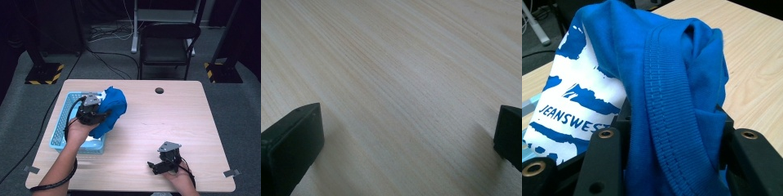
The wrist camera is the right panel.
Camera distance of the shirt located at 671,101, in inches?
2.6 in
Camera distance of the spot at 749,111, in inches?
11.9 in
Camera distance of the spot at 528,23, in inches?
71.9 in
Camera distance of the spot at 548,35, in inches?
65.8 in
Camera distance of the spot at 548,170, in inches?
2.2 in
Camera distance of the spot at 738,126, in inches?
11.2 in
